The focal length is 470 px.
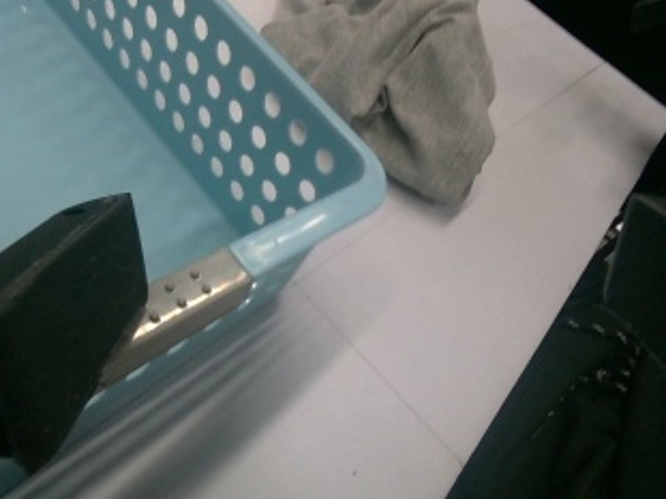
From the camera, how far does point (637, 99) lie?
1.727 feet

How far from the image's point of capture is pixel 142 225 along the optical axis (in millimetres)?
198

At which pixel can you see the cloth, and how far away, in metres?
(407, 82), 0.262 metres

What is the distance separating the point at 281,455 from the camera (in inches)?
6.49

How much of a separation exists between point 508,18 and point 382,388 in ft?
1.627

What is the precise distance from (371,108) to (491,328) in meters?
0.139

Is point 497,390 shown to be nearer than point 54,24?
Yes

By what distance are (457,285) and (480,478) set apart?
9.4 cm

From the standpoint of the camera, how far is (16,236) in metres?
0.177

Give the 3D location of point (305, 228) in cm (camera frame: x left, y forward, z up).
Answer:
(0.7, 12.2, 0.6)

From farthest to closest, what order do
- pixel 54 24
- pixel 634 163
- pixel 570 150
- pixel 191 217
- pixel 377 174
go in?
pixel 634 163
pixel 570 150
pixel 54 24
pixel 191 217
pixel 377 174

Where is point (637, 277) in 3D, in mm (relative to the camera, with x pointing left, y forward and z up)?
(-55, 82, -5)

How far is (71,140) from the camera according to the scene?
209 millimetres

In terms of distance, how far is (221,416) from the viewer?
0.164 metres

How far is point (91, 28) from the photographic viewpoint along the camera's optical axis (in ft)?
0.754

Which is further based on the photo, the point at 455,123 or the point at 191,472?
the point at 455,123

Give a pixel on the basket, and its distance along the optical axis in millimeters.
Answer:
[247, 133], 183 millimeters

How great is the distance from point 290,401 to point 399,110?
0.557 feet

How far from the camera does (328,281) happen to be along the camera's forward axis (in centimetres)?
21.5
